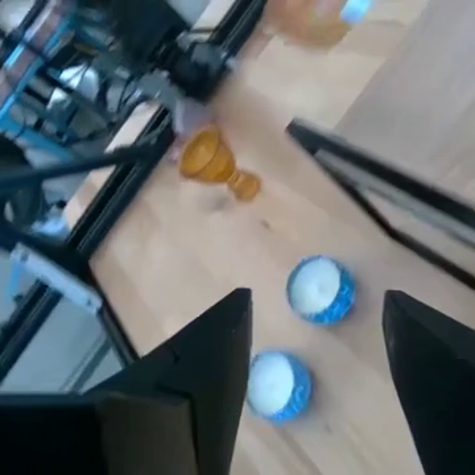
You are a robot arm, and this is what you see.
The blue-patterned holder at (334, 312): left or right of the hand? Right.
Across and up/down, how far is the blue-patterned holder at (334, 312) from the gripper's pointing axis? Right: 3.6 cm, down: 14.3 cm.
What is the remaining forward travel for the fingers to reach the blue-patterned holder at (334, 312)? 23.9 cm.
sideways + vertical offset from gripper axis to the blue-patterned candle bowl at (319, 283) Right: 2.4 cm, down: 12.6 cm.
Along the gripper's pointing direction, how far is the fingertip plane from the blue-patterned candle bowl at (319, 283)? 26.2 cm.
